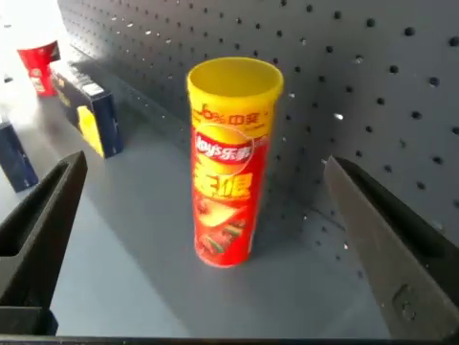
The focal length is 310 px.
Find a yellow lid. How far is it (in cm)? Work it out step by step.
Position in the image: (236, 79)
Edges: (187, 81), (283, 81)
Apparent size = 283 - 187 = 96 px
Actual size ≈ 6.8 cm
Depth = focal length · actual size / apparent size = 310 · 6.8 / 96 = 22.0 cm
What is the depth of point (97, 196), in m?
0.429
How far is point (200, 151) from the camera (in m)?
0.257
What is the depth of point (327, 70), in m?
0.254
